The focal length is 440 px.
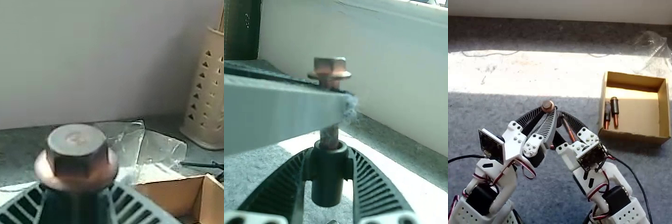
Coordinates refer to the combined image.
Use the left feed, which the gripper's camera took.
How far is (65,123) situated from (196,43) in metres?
0.24

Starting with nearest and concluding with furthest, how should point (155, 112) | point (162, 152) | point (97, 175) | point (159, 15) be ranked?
point (97, 175)
point (162, 152)
point (159, 15)
point (155, 112)

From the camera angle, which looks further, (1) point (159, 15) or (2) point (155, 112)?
(2) point (155, 112)

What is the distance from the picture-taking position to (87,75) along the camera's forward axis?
23.43 inches

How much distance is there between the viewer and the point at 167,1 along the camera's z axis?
62.1 cm

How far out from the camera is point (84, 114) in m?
0.62

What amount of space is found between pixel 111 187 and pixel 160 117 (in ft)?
1.97

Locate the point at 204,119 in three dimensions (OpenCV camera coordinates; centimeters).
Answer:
(12.9, 1.1, 62.7)

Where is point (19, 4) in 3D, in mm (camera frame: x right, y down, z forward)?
(-104, -122, 496)

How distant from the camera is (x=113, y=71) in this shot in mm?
620

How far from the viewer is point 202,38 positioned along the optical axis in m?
0.69

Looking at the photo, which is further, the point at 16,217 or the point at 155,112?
the point at 155,112

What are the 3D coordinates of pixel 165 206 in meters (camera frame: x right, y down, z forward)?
(0.052, 0.092, 0.432)

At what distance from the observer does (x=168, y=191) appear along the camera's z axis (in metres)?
0.43

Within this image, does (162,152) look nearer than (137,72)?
Yes

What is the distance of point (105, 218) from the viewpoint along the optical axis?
4.37 inches

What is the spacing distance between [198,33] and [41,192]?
1.973ft

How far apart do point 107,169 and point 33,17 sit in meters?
0.43

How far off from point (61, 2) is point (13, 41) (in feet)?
0.24

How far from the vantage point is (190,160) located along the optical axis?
582 mm

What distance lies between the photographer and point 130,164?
20.62 inches

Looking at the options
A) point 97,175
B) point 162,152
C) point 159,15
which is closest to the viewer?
point 97,175

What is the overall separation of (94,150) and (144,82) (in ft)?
1.83
